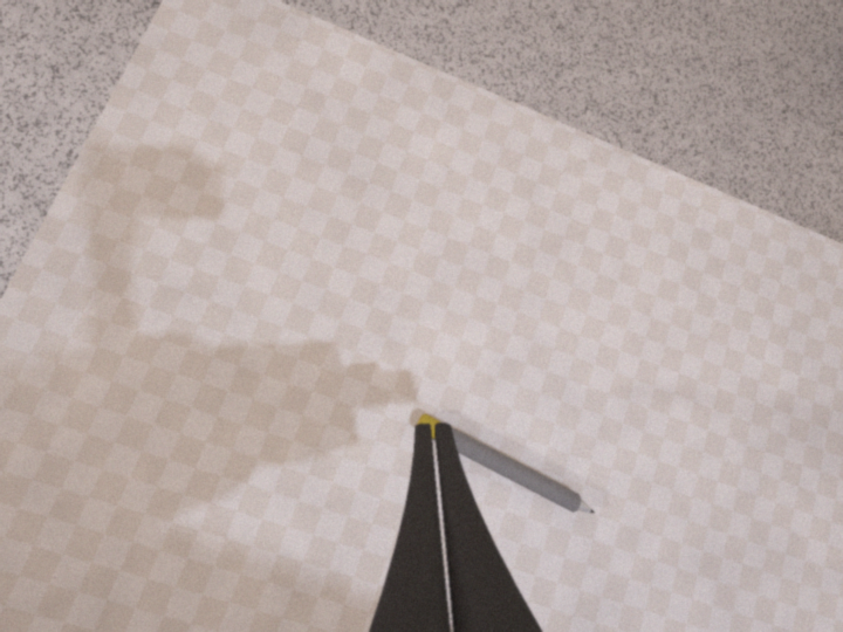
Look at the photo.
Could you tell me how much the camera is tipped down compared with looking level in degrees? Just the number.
81

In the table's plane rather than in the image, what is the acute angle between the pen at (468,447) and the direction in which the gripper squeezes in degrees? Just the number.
29

